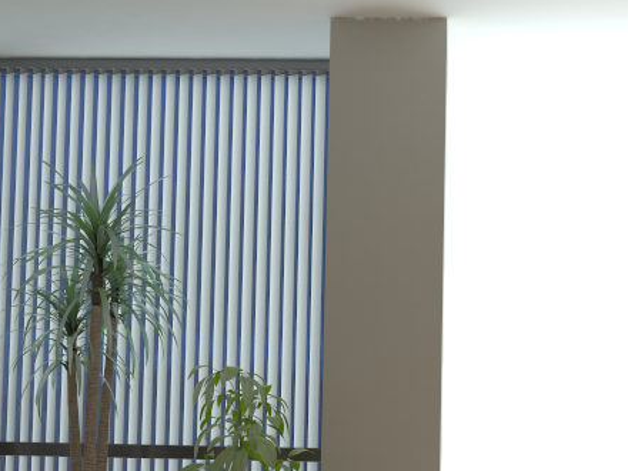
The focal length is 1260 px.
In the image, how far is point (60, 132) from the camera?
7.67 meters

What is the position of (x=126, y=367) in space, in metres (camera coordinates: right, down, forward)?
(-1.00, 0.71, 6.76)

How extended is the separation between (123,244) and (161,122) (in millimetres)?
1114

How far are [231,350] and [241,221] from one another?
766 millimetres

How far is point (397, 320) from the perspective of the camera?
6358mm

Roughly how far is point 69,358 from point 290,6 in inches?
82.4

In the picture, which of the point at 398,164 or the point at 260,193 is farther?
the point at 260,193

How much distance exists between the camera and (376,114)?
6498 millimetres

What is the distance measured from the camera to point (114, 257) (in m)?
6.31

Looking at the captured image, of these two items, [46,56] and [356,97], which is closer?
[356,97]

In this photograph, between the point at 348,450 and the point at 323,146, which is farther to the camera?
the point at 323,146

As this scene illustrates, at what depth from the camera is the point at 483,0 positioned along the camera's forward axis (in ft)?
20.4

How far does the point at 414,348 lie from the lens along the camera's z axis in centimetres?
633

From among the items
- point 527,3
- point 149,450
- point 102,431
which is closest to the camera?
point 527,3

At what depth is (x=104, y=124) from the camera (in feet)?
25.0

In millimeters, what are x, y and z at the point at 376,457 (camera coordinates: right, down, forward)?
(313, 1120, 6288)

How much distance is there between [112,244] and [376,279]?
4.36 feet

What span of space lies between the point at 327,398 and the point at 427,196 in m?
1.15

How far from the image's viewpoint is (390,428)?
20.7 feet

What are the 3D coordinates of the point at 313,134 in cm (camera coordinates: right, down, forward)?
(0, -59, 755)

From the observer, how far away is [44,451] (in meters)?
7.37

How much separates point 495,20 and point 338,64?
2.77ft

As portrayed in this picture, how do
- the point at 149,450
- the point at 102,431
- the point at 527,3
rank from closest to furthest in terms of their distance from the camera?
the point at 527,3, the point at 102,431, the point at 149,450
